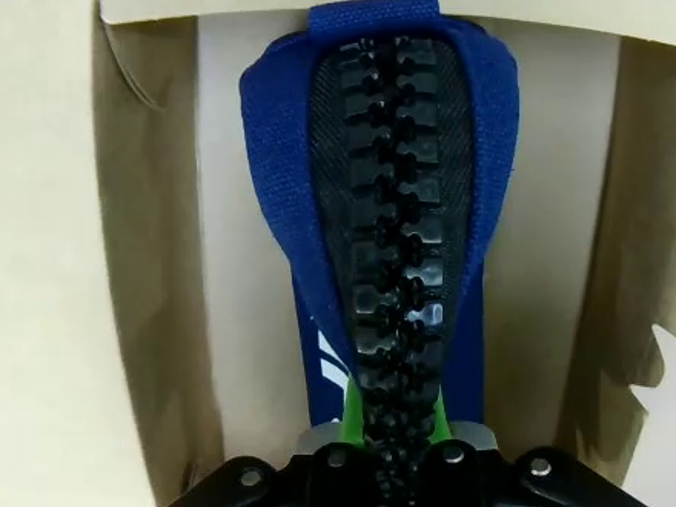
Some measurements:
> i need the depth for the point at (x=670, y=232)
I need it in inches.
Measured from the camera, the point at (x=670, y=232) is 6.6 inches away.
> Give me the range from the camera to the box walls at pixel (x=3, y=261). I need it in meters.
The estimated depth of the box walls at pixel (x=3, y=261) from the camera is 0.173 meters.
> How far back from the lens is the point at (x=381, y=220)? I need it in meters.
The depth of the point at (x=381, y=220) is 0.103 meters.
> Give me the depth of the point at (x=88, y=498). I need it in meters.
The z-distance from the camera to the point at (x=88, y=498) is 0.207 meters.
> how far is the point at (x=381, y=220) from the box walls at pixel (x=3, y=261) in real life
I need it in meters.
A straight line from the box walls at pixel (x=3, y=261) to the point at (x=381, y=220) would be 0.144 meters long.
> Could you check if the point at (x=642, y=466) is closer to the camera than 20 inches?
yes
